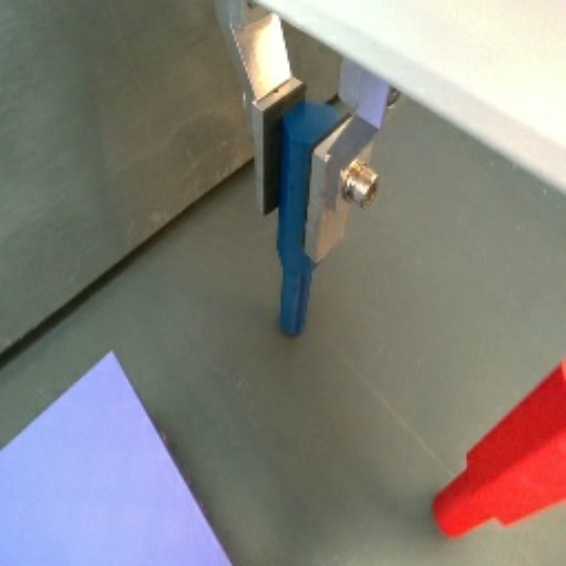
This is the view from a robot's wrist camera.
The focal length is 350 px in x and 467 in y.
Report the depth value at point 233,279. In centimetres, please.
Point 233,279 appears at a camera distance of 22.2 centimeters.
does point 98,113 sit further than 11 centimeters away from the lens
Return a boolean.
true
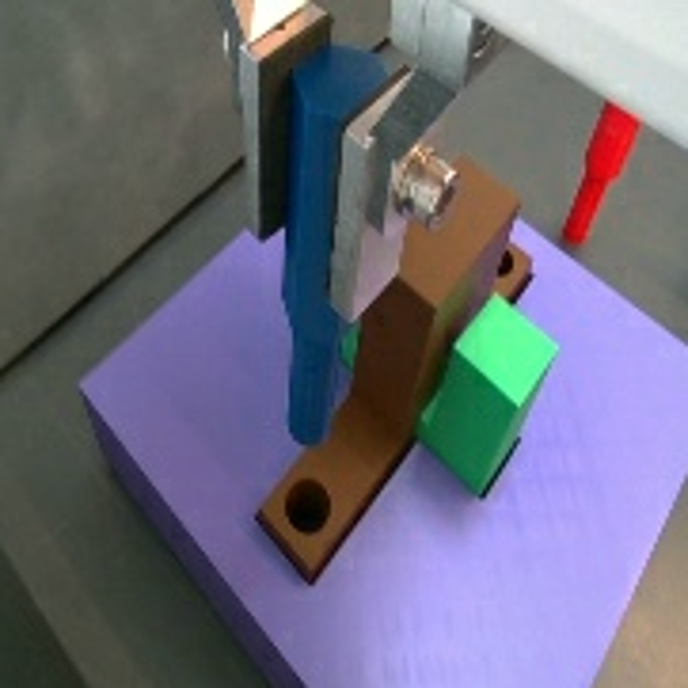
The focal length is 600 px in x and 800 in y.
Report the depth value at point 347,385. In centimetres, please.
Point 347,385 appears at a camera distance of 29.0 centimeters.
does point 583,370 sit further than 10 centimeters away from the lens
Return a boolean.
true
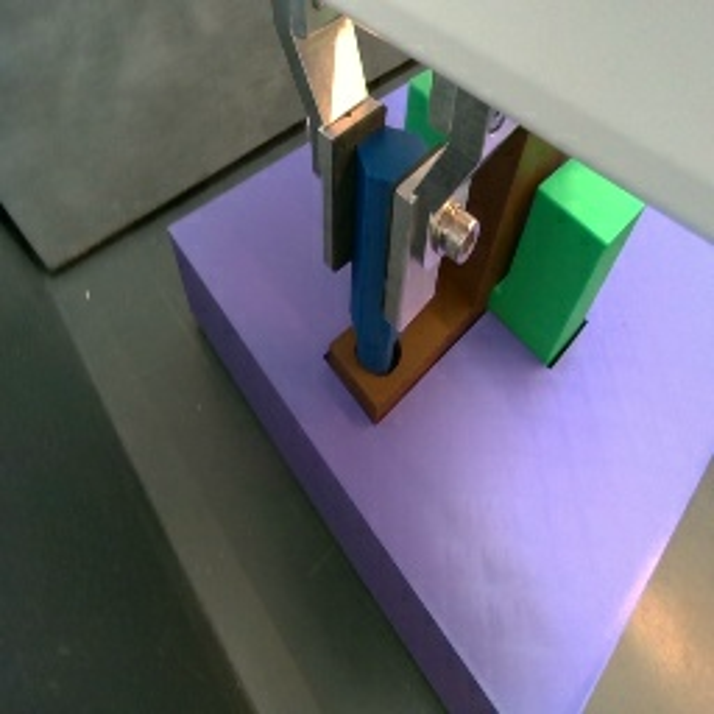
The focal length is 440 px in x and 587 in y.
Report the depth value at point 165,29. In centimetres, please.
Point 165,29 appears at a camera distance of 29.6 centimeters.
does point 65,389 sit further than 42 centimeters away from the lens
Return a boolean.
false
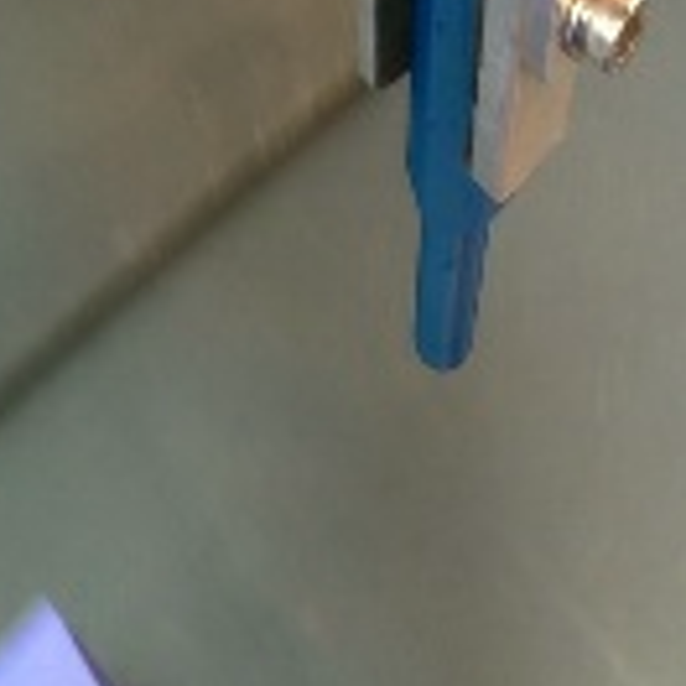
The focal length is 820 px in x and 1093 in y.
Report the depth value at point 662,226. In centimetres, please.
Point 662,226 appears at a camera distance of 26.1 centimeters.
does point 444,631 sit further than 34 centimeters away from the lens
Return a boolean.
false
